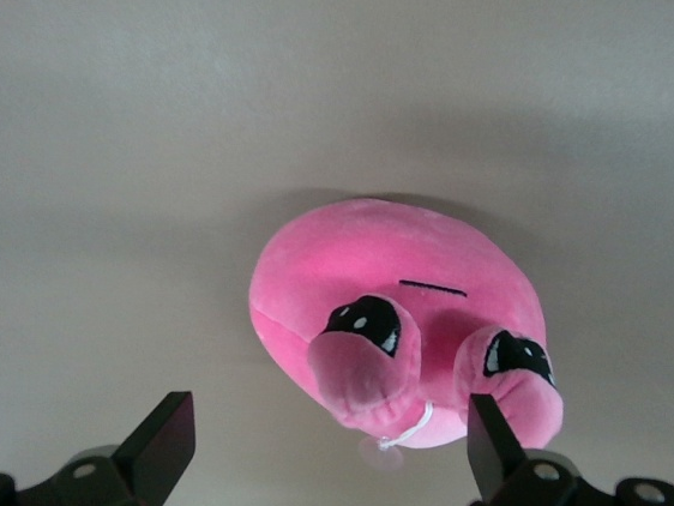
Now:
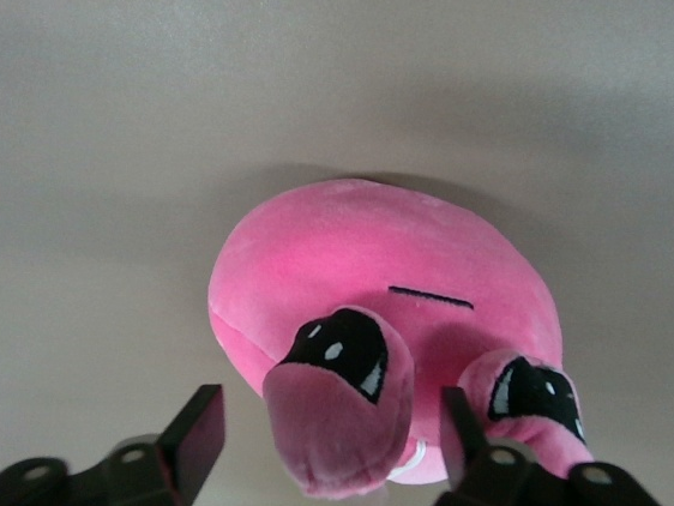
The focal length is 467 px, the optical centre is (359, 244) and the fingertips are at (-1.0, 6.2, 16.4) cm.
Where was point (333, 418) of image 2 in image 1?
[363, 365]
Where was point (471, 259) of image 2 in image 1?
[464, 258]
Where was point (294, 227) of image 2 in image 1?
[321, 237]
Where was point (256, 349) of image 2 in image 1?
[293, 336]
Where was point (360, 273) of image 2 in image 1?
[377, 271]
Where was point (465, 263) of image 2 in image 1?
[459, 261]
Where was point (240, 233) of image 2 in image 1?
[275, 245]
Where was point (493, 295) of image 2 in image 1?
[482, 286]
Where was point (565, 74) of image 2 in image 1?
[538, 107]
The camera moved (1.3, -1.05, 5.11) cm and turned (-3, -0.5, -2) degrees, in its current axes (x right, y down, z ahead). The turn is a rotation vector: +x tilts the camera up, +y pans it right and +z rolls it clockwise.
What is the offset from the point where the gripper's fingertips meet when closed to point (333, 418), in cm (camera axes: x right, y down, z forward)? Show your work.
Same point in image 1: (363, 365)
Lens distortion: small
With the camera's turn undone = (363, 365) rotated by (3, 0.5, 2) degrees = (363, 339)
Parallax in y = 339 − 418 = -79 px
Pixels from centre = 339 − 244 = 95 px
Depth = (focal length × move down − pixels from centre × move ahead) ÷ parallax = (467 × (-1.05) − 95 × 5.11) ÷ (-79) = (-490.35 − 485.45) ÷ (-79) = -975.8 ÷ (-79) = 12.4 cm
Right of the camera = (x − centre x) × depth ÷ focal length = (333 − 359) × 12.4 ÷ 467 = -0.7 cm
Down from the camera = (y − centre y) × depth ÷ focal length = (418 − 244) × 12.4 ÷ 467 = 4.6 cm
From the fingertips = (right, down, depth) − fingertips = (-0.7, 4.6, 12.4) − (-1.0, 6.2, 16.4) = (0.3, -1.6, -4.0) cm
If I closed now, would that point be between the fingertips? no
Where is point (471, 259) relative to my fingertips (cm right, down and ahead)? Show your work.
Same point in image 1: (464, 258)
Lens distortion: small
With the camera's turn undone = (464, 258) rotated by (3, 0.5, 2) degrees = (468, 237)
Parallax in y = 237 − 259 = -22 px
Pixels from centre = 237 − 244 = -7 px
Depth = (focal length × move down − pixels from centre × move ahead) ÷ parallax = (467 × (-1.05) − (-7) × 5.11) ÷ (-22) = (-490.35 − (-35.77)) ÷ (-22) = -454.58 ÷ (-22) = 20.7 cm
Right of the camera = (x − centre x) × depth ÷ focal length = (471 − 359) × 20.7 ÷ 467 = 5.0 cm
Down from the camera = (y − centre y) × depth ÷ focal length = (259 − 244) × 20.7 ÷ 467 = 0.7 cm
From the fingertips = (right, down, depth) − fingertips = (5.0, 0.7, 20.7) − (-1.0, 6.2, 16.4) = (6.0, -5.5, 4.3) cm
If I closed now, would that point be between the fingertips? no
